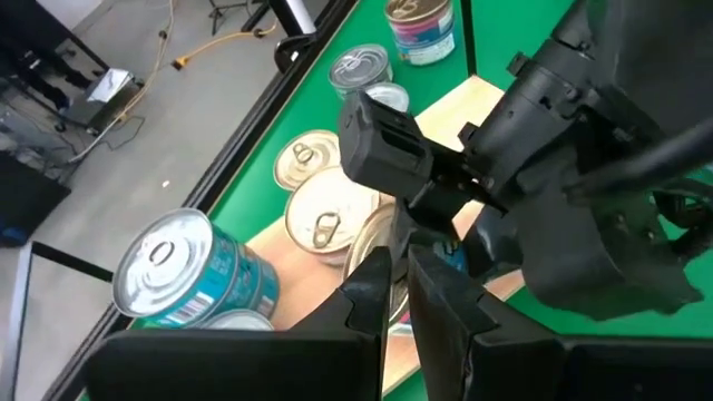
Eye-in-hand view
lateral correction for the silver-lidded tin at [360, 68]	Left.
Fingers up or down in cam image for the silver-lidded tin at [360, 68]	Up.
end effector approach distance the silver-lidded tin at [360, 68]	43.6cm.
